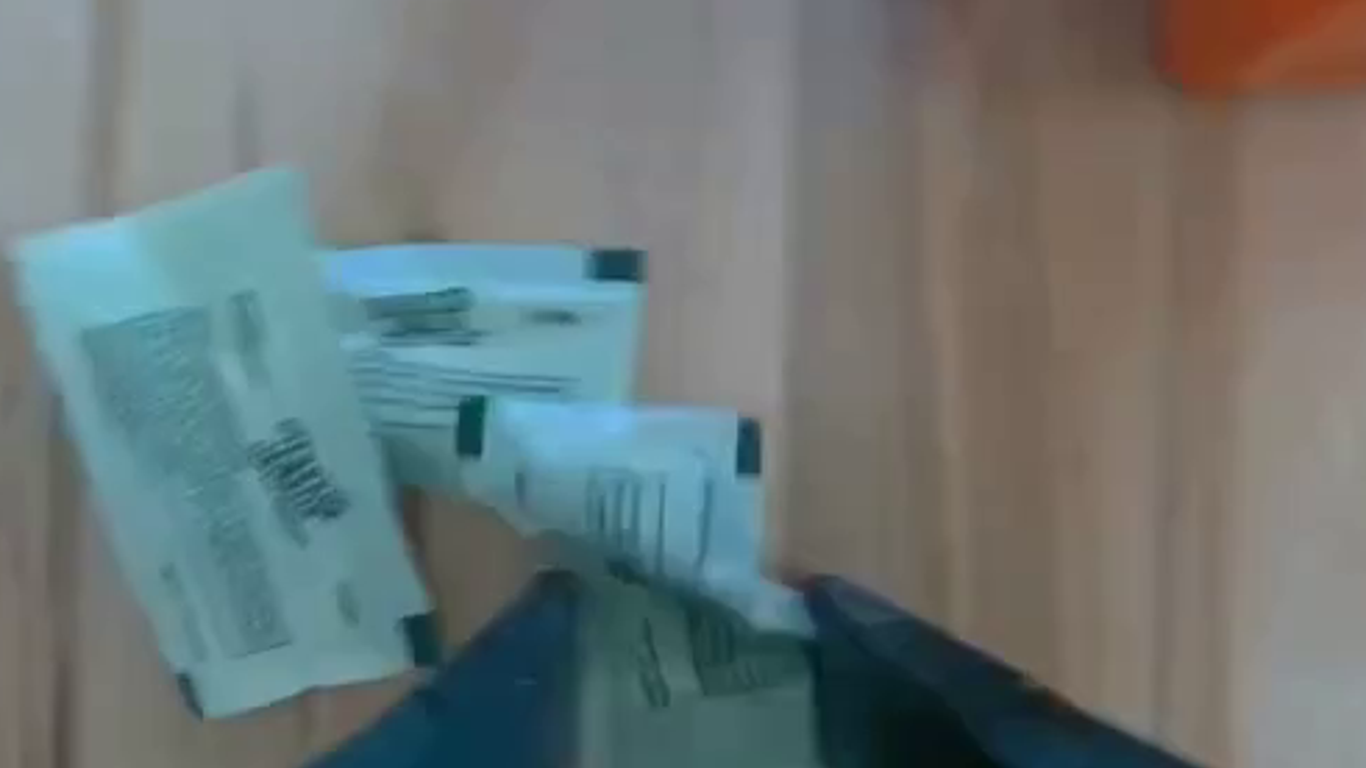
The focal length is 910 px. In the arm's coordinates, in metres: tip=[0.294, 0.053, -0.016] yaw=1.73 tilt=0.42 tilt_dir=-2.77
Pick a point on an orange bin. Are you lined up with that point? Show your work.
Orange bin: pixel (1286, 18)
Where the gripper would land: (706, 608)
Offset right in the picture ≈ 0.058 m
Offset up in the picture ≈ 0.062 m
Picture right, in the arm's axes = (cos(yaw), sin(yaw)) = (cos(1.73), sin(1.73)) = (-0.159, 0.987)
Picture up, in the arm's axes = (-sin(yaw), cos(yaw)) = (-0.987, -0.159)
Move = offset right * picture right + offset up * picture up = 0.058 * (-0.159, 0.987) + 0.062 * (-0.987, -0.159) = (-0.070, 0.047) m
Target = tip + move = (0.294, 0.053) + (-0.070, 0.047) = (0.224, 0.100) m
Distance to move = sqrt((-0.070)^2 + 0.047^2) = 0.084 m
Lined up (within 0.02 m)? 0.084 >= 0.02, so no
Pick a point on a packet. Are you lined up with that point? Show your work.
Packet: pixel (187, 338)
Where the gripper would land: (706, 608)
Offset right in the picture ≈ -0.060 m
Offset up in the picture ≈ 0.031 m
Picture right, in the arm's axes = (cos(yaw), sin(yaw)) = (cos(1.73), sin(1.73)) = (-0.159, 0.987)
Picture up, in the arm's axes = (-sin(yaw), cos(yaw)) = (-0.987, -0.159)
Move = offset right * picture right + offset up * picture up = -0.060 * (-0.159, 0.987) + 0.031 * (-0.987, -0.159) = (-0.021, -0.064) m
Target = tip + move = (0.294, 0.053) + (-0.021, -0.064) = (0.273, -0.011) m
Distance to move = sqrt((-0.021)^2 + (-0.064)^2) = 0.067 m
Lined up (within 0.02 m)? 0.067 >= 0.02, so no
